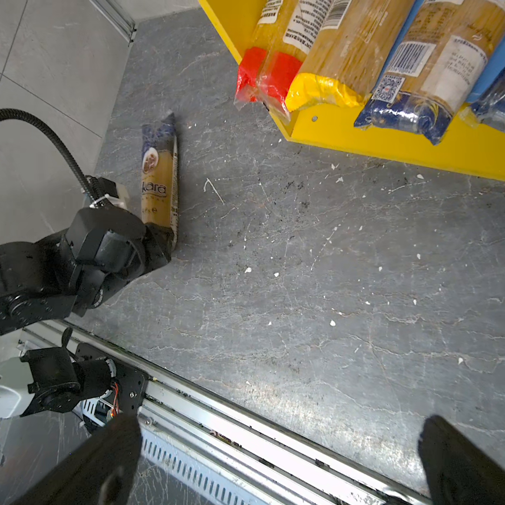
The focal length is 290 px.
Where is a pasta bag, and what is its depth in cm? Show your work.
Pixel: (435, 67)
Opposite edges: (402, 40), (474, 84)
Size in pixels = sqrt((474 - 402)**2 + (84 - 40)**2) = 84 px
Actual size ~ 7.2 cm
Distance = focal length * actual size / size in pixels = 290 * 7.2 / 84 = 24.9 cm
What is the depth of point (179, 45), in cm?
65.7
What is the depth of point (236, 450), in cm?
43.8
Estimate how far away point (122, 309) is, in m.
0.580
